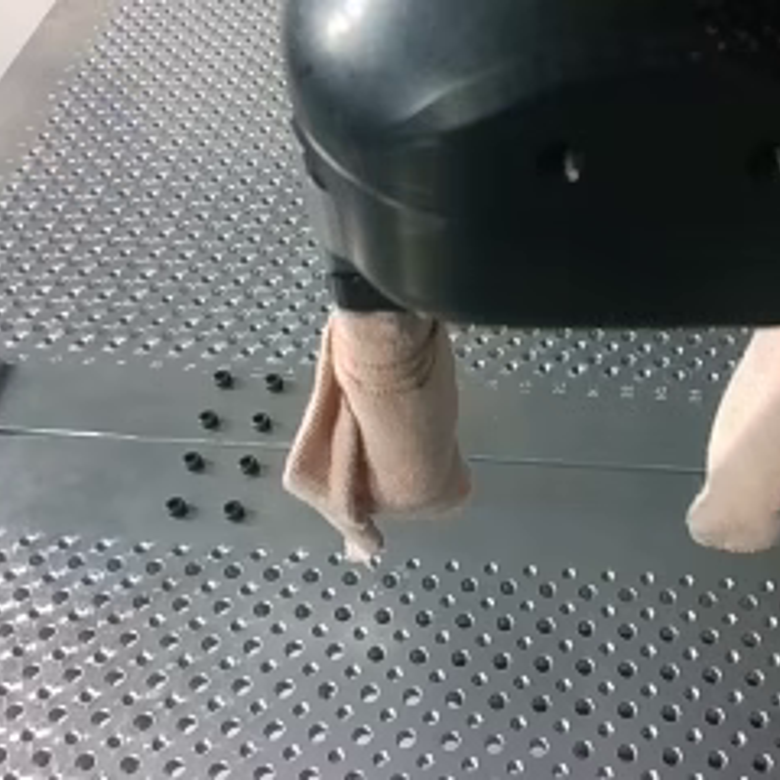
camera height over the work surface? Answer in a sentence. It's 44.0 cm up.
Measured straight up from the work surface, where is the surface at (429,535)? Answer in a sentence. It's 0.0 cm up.
